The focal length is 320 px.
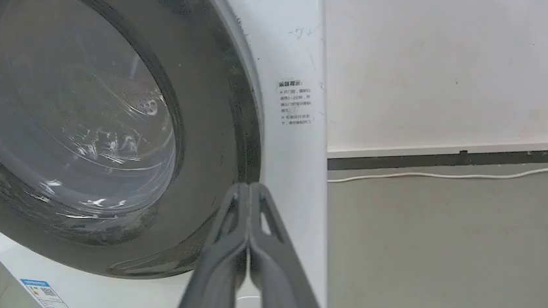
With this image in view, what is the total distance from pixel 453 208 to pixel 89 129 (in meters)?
0.824

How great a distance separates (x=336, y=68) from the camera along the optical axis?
2.708 ft

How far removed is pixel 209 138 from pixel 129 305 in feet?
1.484

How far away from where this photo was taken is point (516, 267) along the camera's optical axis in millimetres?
665

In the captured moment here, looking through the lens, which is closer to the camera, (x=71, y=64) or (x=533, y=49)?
(x=71, y=64)

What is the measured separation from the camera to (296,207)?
1.259 feet

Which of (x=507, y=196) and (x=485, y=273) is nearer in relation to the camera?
(x=485, y=273)

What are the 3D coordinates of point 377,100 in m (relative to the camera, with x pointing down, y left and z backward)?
(-0.137, -0.264, -0.863)

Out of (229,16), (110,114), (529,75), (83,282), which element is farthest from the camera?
(529,75)

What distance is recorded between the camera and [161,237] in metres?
0.382

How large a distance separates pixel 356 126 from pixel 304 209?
1.883 ft

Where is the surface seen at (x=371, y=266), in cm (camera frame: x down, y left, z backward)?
(24.5, -21.2, -70.3)

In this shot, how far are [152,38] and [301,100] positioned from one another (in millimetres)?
143

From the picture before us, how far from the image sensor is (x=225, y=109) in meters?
0.279

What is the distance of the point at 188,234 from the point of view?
1.216ft

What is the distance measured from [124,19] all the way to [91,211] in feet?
0.935

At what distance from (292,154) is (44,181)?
369 mm

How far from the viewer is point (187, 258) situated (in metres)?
0.389

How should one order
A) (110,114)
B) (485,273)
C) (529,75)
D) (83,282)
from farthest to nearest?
(529,75)
(485,273)
(83,282)
(110,114)

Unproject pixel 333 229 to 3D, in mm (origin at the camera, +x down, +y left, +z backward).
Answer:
(189, -149, -808)

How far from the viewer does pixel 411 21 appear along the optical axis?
2.492 feet

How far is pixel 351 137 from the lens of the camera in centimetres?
92.5
